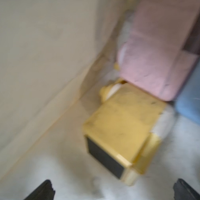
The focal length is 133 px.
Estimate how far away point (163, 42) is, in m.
0.128
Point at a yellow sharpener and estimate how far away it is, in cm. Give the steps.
Location: (119, 128)
Edges: (102, 165), (146, 92)
Size in pixels = sqrt((146 - 102)**2 + (165 - 92)**2) = 85 px
Physical size ~ 9.0 cm
Depth = focal length * physical size / size in pixels = 133 * 9.0 / 85 = 14.1 cm
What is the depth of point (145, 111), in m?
0.142
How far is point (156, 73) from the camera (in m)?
0.139
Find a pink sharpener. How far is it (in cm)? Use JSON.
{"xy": [154, 56], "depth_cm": 13.5}
